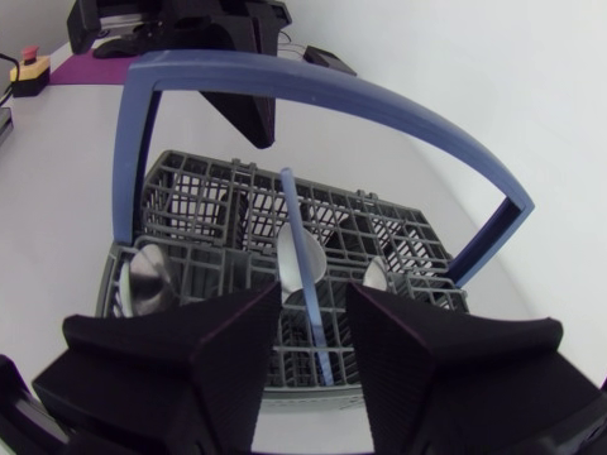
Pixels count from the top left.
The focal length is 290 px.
Let me know the depth of pixel column 533, row 303.
Answer: around 42.4 cm
Please report the distance between the lens and pixel column 369, row 239.
Answer: around 19.2 cm
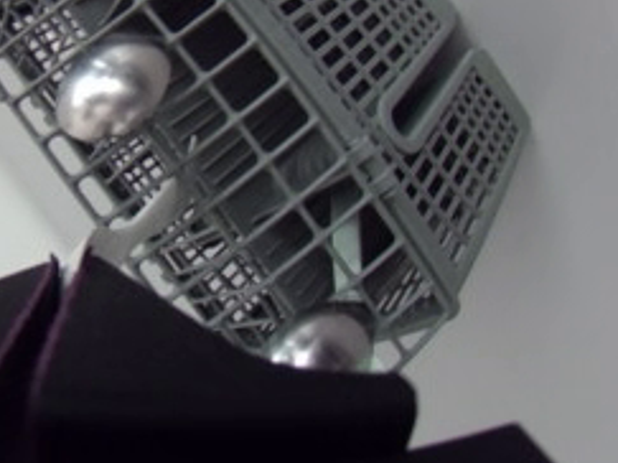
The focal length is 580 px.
Let me know the depth of pixel column 469, row 52.
Answer: around 23.5 cm
Please report the distance between the lens and pixel column 245, row 413.
Answer: around 4.4 cm
